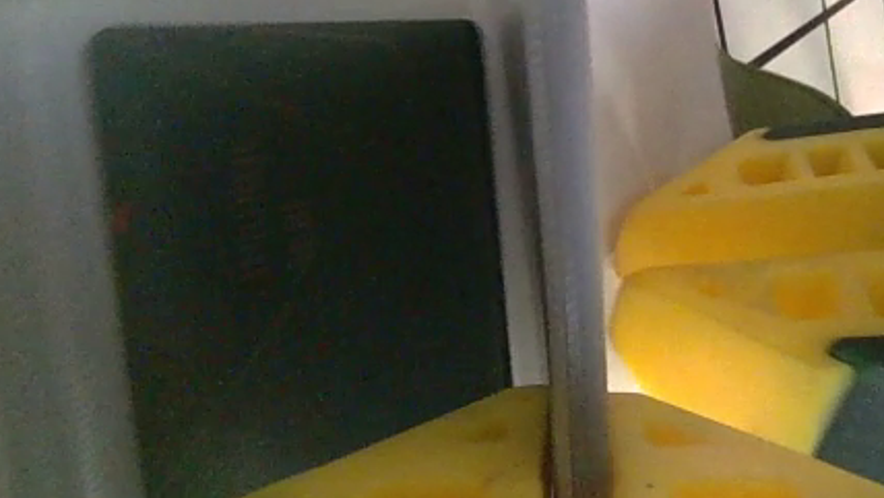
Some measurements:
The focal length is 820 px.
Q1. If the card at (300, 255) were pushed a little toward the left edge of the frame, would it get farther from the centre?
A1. yes

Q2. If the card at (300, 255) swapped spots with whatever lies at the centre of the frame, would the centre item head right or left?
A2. left

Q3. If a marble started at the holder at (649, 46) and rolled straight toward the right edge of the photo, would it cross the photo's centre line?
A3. no

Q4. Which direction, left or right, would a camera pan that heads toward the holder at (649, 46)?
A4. right

